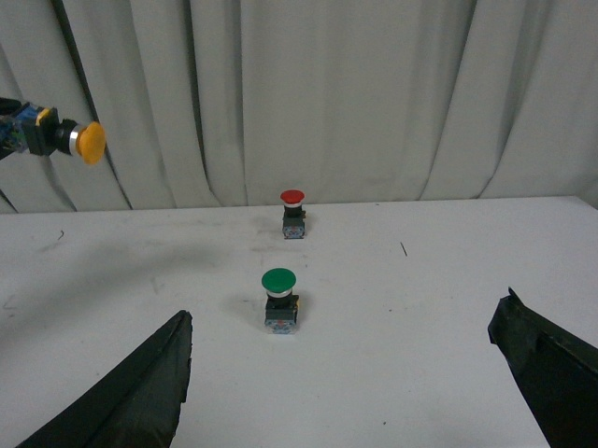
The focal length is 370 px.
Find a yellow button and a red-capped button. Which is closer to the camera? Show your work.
Yellow button: pixel (92, 137), depth ~ 32.3 cm
Red-capped button: pixel (291, 196), depth ~ 58.0 cm
Compare the depths: 32.3 < 58.0
Closer: yellow button
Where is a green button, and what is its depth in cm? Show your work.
Pixel: (278, 280)
Opposite edges: (262, 280), (295, 280)
Apparent size = 295 - 262 = 33 px
Physical size ~ 3.6 cm
Distance from the camera = focal length * physical size / apparent size = 370 * 3.6 / 33 = 40.4 cm
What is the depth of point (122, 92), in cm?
57.4
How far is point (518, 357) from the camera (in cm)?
9.2
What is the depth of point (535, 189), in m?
0.706
